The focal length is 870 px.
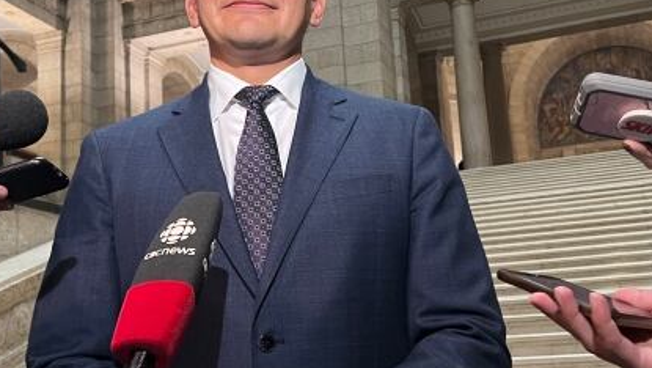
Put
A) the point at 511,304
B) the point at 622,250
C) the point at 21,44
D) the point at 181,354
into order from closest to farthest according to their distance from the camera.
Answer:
the point at 181,354
the point at 511,304
the point at 622,250
the point at 21,44

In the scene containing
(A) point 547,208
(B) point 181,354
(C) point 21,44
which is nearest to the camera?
(B) point 181,354

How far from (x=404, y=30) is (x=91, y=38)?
739 centimetres

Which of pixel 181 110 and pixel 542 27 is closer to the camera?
pixel 181 110

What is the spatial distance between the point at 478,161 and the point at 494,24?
5799 millimetres

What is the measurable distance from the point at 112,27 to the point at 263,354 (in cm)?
1981

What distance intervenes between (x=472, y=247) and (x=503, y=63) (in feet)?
84.6

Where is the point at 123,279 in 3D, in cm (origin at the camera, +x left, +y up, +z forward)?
(43, -20, 184)

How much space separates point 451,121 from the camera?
27624 millimetres

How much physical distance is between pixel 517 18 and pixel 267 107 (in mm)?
21791

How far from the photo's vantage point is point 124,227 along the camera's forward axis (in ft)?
6.09

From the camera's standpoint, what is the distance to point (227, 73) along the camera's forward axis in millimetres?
1992

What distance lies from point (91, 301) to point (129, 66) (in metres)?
19.6

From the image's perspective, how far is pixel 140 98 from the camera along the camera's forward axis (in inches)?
821

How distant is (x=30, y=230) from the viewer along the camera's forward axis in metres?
7.74

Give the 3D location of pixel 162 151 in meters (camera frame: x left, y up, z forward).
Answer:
(0.36, 0.07, 1.92)

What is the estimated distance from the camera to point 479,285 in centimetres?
179

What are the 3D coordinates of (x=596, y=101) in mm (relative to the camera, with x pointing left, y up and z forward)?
(-526, 161, 1738)

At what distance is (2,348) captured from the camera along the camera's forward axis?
5629mm

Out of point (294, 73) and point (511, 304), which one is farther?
point (511, 304)

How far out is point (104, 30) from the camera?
20.5 metres

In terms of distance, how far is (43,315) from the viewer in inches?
69.9

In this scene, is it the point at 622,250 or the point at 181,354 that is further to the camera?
the point at 622,250
